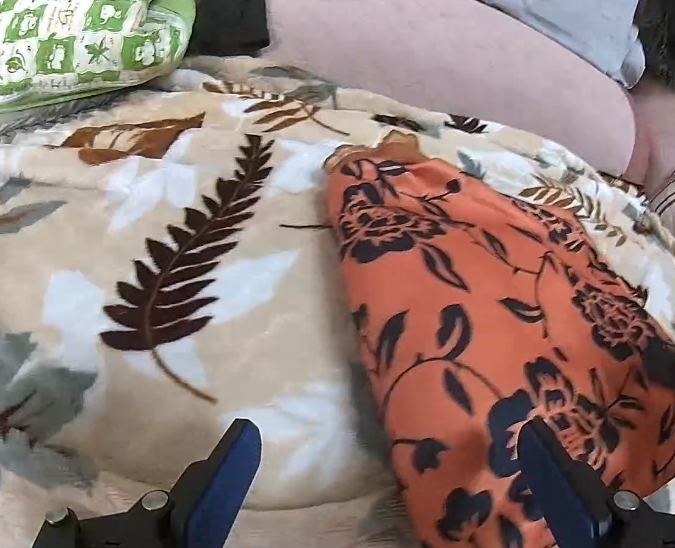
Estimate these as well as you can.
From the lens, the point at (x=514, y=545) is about 9.6cm away.
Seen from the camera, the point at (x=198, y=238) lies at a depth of 22.9cm.
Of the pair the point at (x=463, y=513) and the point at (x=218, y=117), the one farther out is the point at (x=218, y=117).
